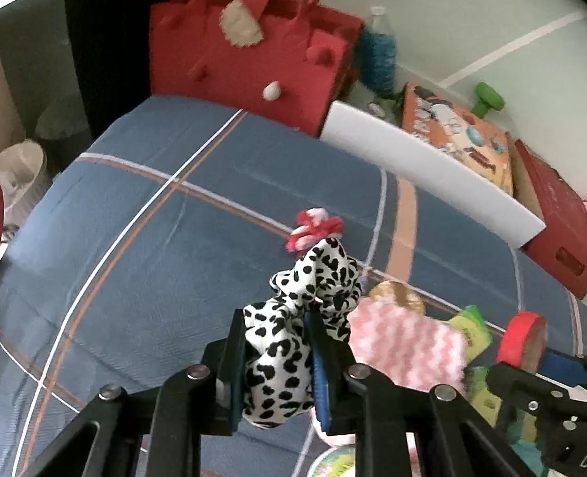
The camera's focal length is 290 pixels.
### i need the depth for the blue plaid cloth at (191, 251)
A rough figure will do. Don't use digits.
twenty-three centimetres

### Next: depth of the spot at pixel (428, 20) minus depth of the spot at pixel (145, 239). A rough figure will do. Don't use digits.
twenty centimetres

### What's the distance between the spot at pixel (145, 239) and the spot at pixel (73, 245)? A rough figure will do. Don't use digits.
seven centimetres

### What's the camera depth reading for the spot at pixel (267, 189)? A rough figure will do. Don't use digits.
twenty-eight centimetres

### How far does the camera sit from the spot at pixel (95, 37)? A rough figure will do. Don't use digits.
twenty-six centimetres

### closer one? the spot at pixel (73, 245) / the spot at pixel (349, 442)
the spot at pixel (349, 442)

### Looking at this photo, what's the depth of the spot at pixel (254, 439)? A rough figure will do. Don't use digits.
seventeen centimetres

